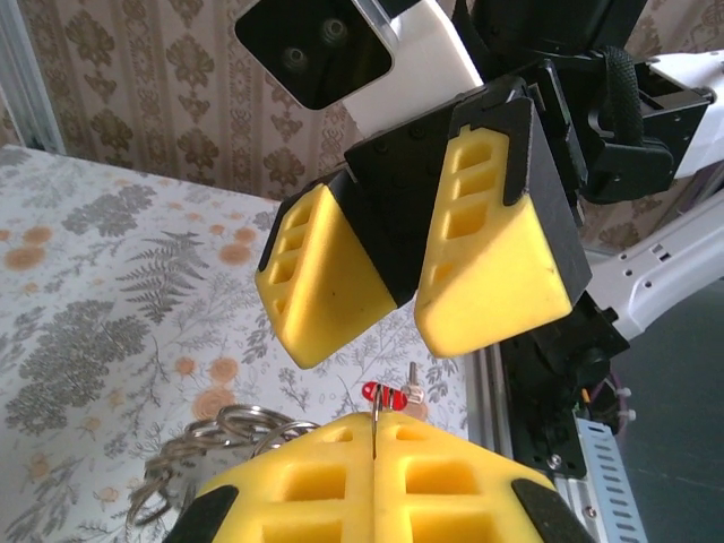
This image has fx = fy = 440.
### the depth at the spot at pixel (617, 328)? (Unit: millimetres)
379 mm

### Is the spot at pixel (45, 334) at a shallower depth than the spot at pixel (23, 429)?
no

### what's the real distance the spot at pixel (132, 439) to the spot at pixel (432, 393)
(Unit: millimetres)
295 mm

### Between the spot at pixel (25, 348) and the spot at pixel (617, 328), what's the distance? (Unit: millimetres)
559 mm

### What distance separates the spot at pixel (132, 439) from the camera? (Unit: millimetres)
389 mm

